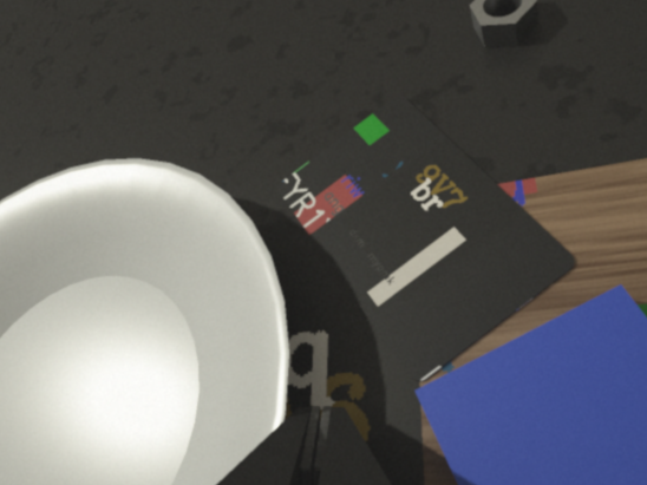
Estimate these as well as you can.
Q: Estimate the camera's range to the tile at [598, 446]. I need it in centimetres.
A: 12.0 centimetres.
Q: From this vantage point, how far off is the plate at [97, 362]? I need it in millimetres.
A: 189 millimetres.
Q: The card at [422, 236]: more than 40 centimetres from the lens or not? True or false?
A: False.
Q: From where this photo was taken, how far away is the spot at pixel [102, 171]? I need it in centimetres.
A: 20.5 centimetres.
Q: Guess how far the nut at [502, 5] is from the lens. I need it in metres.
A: 0.196 metres.
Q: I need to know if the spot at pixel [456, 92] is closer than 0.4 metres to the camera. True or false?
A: True.
